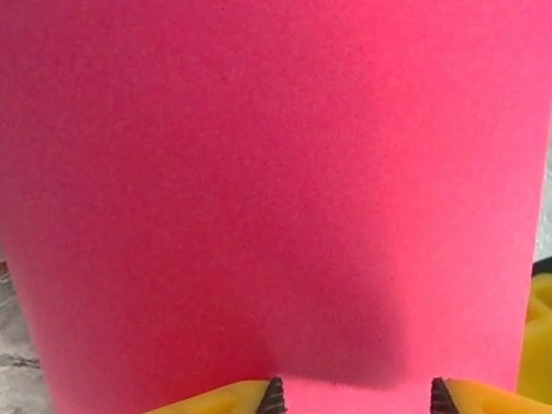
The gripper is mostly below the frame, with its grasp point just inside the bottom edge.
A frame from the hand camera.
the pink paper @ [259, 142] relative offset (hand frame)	1.4 cm to the left, 4.2 cm up and 0.6 cm forward
